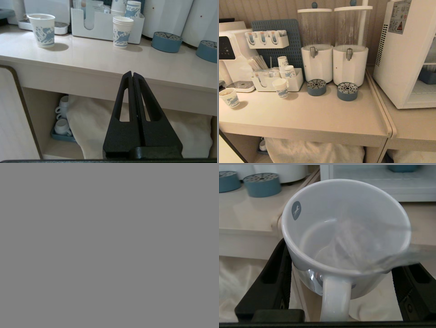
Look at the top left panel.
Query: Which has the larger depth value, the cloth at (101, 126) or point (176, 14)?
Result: the cloth at (101, 126)
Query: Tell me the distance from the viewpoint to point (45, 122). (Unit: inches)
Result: 26.9 inches
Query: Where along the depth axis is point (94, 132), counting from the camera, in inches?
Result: 27.3 inches
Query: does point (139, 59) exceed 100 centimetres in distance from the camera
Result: no
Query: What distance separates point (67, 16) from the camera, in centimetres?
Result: 64.0 centimetres
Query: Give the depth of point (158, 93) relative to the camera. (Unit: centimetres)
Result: 41.6 centimetres
